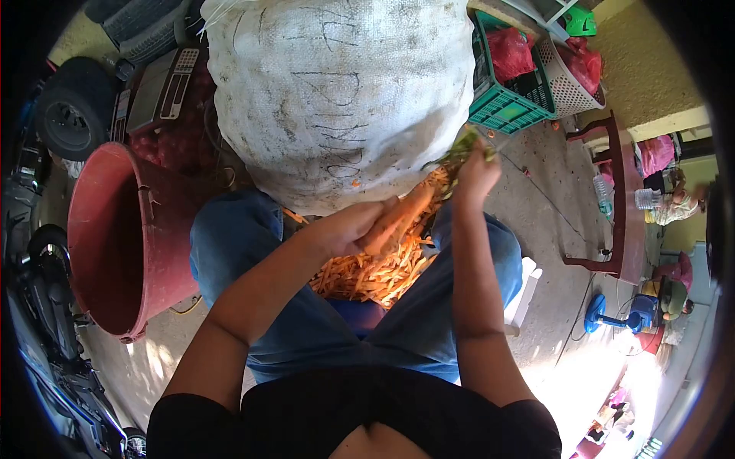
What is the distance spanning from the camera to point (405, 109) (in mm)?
296

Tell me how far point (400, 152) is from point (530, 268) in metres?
0.94

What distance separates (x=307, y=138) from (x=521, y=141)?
111.7cm

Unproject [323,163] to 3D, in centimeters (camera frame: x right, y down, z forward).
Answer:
(-6.5, -11.2, 35.7)

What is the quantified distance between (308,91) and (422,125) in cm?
18.9

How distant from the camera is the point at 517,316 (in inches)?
36.24

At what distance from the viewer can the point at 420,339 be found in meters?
0.37

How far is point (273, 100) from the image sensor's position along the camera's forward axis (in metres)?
0.25

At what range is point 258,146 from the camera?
31.7 centimetres

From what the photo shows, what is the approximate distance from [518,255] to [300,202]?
17.71 inches

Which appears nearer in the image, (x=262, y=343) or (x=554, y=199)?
(x=262, y=343)

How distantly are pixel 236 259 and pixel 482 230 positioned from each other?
0.35 metres

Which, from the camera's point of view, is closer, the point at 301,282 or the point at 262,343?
the point at 301,282

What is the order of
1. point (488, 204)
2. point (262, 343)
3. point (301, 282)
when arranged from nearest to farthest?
point (301, 282) → point (262, 343) → point (488, 204)

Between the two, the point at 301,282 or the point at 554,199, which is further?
the point at 554,199

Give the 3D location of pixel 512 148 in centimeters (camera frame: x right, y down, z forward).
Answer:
(70.9, -41.4, 91.8)

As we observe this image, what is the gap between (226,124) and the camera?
0.965 feet

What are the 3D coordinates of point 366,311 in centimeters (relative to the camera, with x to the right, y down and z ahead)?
(0.4, 27.0, 80.1)

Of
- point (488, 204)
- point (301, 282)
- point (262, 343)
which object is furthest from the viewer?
point (488, 204)

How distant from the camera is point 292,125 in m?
0.28

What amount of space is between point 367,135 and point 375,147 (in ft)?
0.11

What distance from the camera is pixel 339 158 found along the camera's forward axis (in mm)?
346

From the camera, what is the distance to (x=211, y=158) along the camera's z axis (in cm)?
72.6
